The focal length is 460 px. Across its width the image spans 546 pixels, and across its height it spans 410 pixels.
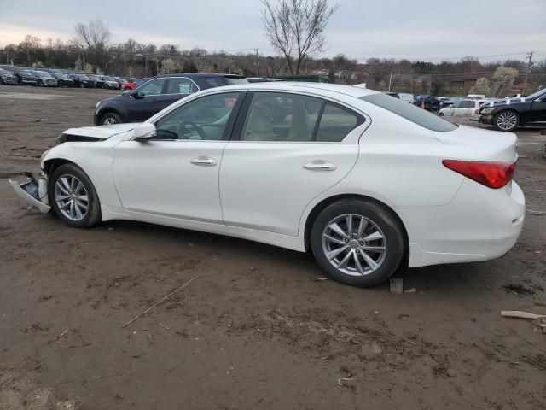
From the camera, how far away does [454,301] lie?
3.51 meters

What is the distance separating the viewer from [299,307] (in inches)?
134

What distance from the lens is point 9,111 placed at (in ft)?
60.0

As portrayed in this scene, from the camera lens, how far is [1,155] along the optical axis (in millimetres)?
9078

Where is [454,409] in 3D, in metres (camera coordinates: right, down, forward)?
(0.94, 1.06, 2.39)

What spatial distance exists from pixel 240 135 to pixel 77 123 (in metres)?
13.0

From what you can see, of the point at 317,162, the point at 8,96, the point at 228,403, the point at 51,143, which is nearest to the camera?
the point at 228,403

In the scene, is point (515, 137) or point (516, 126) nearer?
point (515, 137)

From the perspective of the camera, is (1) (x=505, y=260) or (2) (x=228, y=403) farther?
(1) (x=505, y=260)

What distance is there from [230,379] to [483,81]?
235 feet

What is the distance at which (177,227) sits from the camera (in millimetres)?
4555

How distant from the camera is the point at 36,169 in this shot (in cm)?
786

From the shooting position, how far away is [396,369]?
2.71 m

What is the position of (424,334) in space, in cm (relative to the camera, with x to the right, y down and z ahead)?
(101, 86, 306)

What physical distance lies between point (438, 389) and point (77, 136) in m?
4.32

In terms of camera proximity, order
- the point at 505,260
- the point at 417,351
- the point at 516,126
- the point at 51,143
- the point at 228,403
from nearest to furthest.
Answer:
the point at 228,403, the point at 417,351, the point at 505,260, the point at 51,143, the point at 516,126

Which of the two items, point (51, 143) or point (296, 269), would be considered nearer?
point (296, 269)

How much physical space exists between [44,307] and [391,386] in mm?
2484

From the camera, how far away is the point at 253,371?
2.69 metres

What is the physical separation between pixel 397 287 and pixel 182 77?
846cm

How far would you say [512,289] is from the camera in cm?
372

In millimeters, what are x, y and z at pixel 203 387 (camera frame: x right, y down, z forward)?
(-385, 1008, 2549)

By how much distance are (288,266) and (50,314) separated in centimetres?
194
